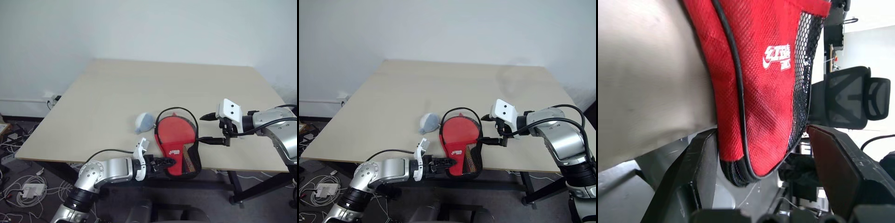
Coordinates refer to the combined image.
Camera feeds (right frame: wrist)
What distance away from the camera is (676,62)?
0.08 meters

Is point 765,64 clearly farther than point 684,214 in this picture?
Yes

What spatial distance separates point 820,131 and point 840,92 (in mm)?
1175

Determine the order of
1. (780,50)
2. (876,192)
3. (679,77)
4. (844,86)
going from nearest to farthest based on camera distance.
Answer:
(876,192), (679,77), (780,50), (844,86)

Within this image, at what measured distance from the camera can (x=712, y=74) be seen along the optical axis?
3.55 inches

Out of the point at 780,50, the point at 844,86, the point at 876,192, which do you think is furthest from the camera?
the point at 844,86

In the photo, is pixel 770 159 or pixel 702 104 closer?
pixel 702 104

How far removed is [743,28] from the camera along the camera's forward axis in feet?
0.27

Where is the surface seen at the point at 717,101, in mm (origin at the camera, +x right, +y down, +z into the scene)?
(-15, -6, 95)

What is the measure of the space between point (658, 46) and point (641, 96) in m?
0.02

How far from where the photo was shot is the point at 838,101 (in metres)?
1.14

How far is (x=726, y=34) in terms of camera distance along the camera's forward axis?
8.0 cm

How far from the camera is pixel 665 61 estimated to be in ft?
0.26

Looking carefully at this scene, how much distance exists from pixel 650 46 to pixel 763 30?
0.175 ft

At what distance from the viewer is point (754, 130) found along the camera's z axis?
108 millimetres

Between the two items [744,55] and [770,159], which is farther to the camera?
[770,159]

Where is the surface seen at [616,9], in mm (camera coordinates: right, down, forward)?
(-46, -37, 63)

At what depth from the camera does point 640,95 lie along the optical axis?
7.4cm

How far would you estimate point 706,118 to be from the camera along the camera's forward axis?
96 millimetres

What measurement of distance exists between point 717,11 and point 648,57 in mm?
35

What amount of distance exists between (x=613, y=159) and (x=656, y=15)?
60mm

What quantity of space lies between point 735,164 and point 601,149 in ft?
0.20

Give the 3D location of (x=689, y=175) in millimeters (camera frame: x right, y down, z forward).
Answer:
(-20, 22, 65)
